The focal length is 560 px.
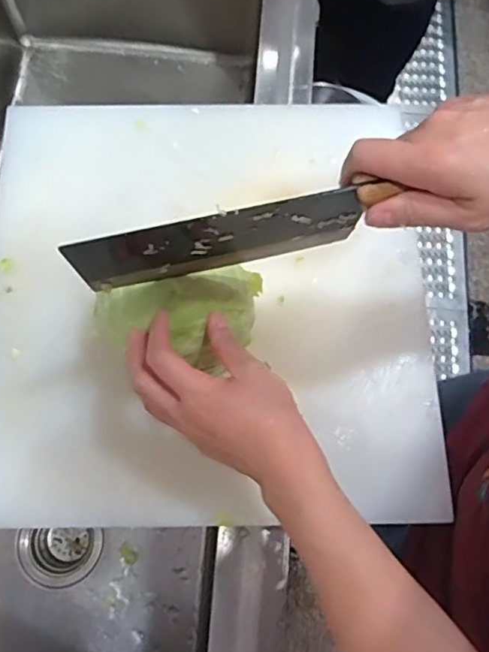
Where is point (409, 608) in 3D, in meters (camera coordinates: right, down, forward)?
(0.095, 0.164, 0.334)

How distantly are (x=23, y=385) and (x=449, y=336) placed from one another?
1147mm

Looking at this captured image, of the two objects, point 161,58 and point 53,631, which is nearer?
point 53,631

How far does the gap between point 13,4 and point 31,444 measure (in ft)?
2.487

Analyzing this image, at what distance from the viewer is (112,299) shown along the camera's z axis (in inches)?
17.23

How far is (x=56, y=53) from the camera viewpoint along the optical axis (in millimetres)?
945

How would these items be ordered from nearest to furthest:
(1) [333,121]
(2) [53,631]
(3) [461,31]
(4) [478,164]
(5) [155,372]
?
(4) [478,164] < (5) [155,372] < (1) [333,121] < (2) [53,631] < (3) [461,31]

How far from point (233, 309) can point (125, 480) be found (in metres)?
0.191

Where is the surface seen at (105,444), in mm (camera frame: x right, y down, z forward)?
(-127, 108, 507)

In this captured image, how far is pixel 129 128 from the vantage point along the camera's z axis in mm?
588

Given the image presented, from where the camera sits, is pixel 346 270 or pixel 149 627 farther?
pixel 149 627

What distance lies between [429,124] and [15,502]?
17.14 inches

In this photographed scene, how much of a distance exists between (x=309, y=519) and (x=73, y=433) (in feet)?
0.806

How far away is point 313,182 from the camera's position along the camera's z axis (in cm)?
58.8

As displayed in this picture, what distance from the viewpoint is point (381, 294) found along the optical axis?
559 millimetres

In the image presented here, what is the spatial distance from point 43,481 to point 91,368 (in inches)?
4.27

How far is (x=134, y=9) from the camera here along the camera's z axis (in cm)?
88.8

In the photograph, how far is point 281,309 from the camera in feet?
1.794

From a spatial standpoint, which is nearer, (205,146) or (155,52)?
(205,146)

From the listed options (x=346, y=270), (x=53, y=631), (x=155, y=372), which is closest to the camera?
(x=155, y=372)

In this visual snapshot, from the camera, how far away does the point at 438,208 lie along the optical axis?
316 millimetres

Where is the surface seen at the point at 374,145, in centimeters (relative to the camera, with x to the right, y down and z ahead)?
(7.4, -10.4, 31.9)

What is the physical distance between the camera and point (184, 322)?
16.77 inches
